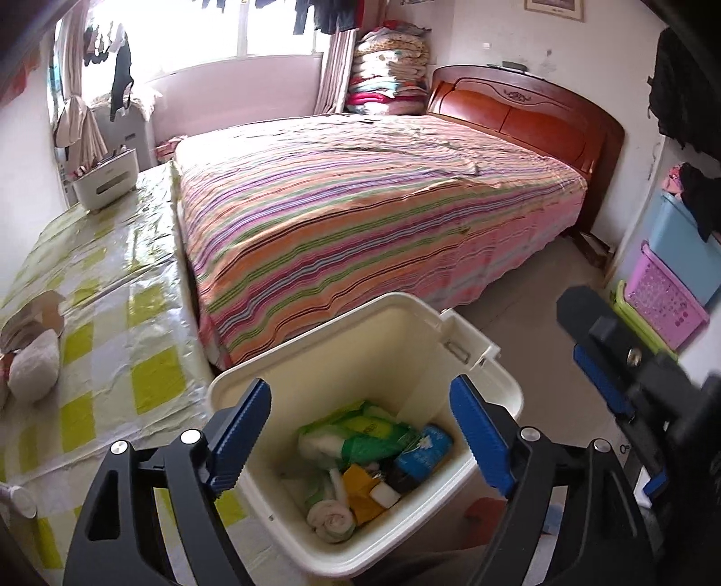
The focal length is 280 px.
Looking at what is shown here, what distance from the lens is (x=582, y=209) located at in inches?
51.83

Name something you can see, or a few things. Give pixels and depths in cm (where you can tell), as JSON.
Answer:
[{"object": "crumpled white wad", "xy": [34, 365]}, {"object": "cream plastic bin", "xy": [491, 365], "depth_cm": 21.6}, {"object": "bed", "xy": [360, 203], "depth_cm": 42.2}]

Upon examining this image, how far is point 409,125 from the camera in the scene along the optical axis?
4.289 feet

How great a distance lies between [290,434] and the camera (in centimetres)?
27.9

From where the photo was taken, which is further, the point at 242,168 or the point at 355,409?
the point at 242,168

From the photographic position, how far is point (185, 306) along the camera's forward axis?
0.834ft

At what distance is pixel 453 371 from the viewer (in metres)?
0.252

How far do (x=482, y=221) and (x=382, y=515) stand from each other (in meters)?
0.630

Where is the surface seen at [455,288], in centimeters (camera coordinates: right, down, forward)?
(24.7, -4.5, 68.9)

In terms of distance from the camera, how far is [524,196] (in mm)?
695

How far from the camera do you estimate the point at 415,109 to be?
2.050 metres

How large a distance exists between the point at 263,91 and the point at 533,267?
270.7cm

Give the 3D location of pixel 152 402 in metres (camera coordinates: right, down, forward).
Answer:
(-0.170, 0.079, 0.169)

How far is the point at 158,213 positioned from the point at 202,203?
0.094m

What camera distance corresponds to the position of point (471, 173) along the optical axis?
2.145 feet

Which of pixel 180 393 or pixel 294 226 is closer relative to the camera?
pixel 180 393

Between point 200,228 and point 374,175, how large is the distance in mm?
349

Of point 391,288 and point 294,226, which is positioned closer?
point 294,226
